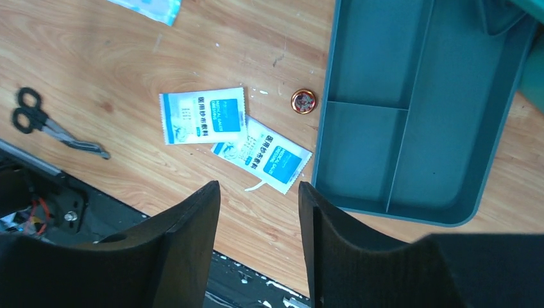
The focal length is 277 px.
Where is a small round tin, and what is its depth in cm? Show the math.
Pixel: (303, 100)
Edge pixels: (294, 110), (312, 92)
Size in the image = sqrt((312 - 294)**2 + (110 - 92)**2) = 25 px
Physical size ~ 2.6 cm
Depth = focal length * physical size / size in the image = 277 * 2.6 / 25 = 28.8 cm
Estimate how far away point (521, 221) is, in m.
0.28
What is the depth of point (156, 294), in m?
0.07
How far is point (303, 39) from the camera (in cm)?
27.5
